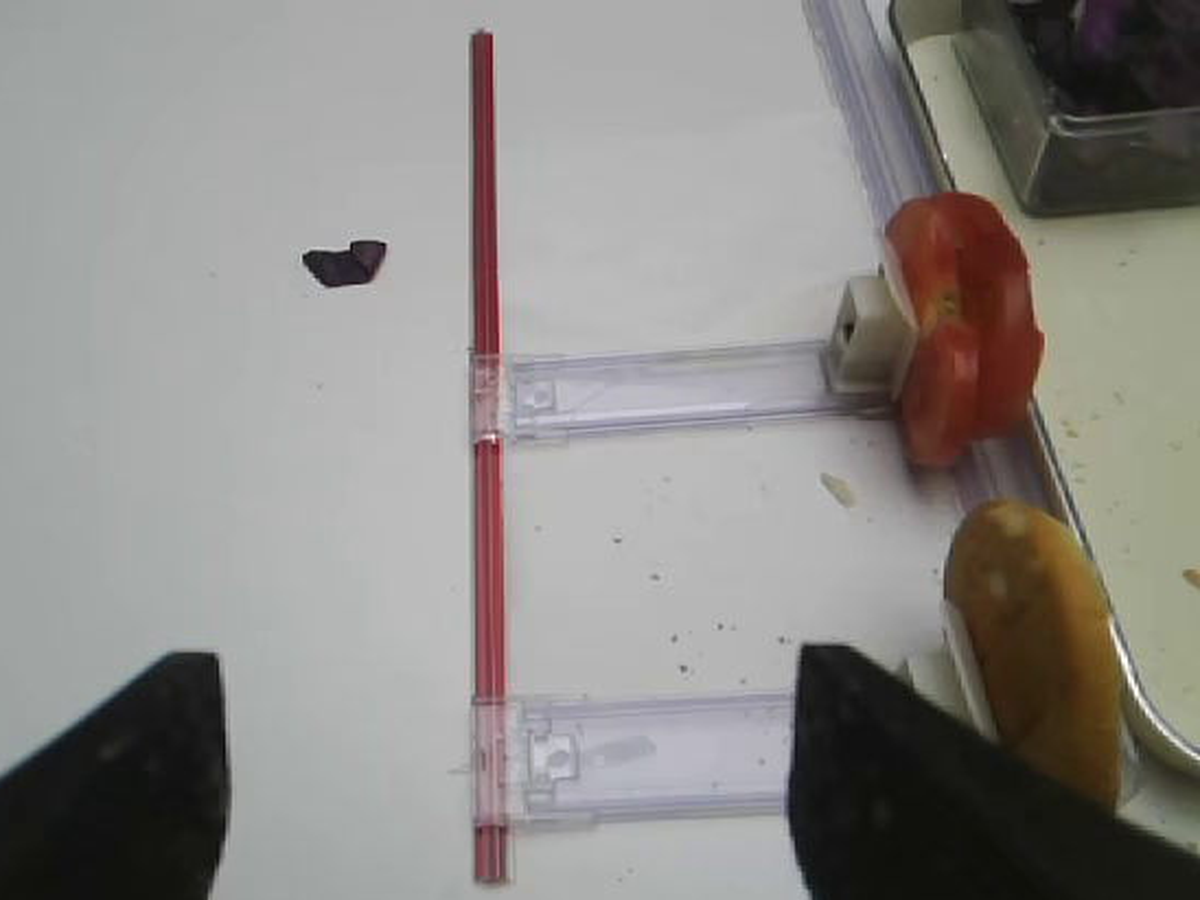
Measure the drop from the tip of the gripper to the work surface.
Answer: The drop is 21.0 centimeters.
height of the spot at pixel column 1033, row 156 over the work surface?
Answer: Its height is 2.4 centimeters.
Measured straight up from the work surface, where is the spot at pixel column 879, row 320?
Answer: Its height is 4.3 centimeters.
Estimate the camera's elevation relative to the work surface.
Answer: It's 32.7 centimeters up.
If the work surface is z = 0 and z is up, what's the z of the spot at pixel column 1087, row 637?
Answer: Its height is 9.3 centimeters.
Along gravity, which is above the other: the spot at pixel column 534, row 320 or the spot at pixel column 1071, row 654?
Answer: It's the spot at pixel column 1071, row 654.
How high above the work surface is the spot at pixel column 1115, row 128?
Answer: Its height is 4.2 centimeters.
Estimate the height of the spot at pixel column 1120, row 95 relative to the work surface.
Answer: Its height is 3.4 centimeters.
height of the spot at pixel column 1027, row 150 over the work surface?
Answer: Its height is 2.2 centimeters.
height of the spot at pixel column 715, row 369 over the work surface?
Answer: Its height is 0.0 centimeters.
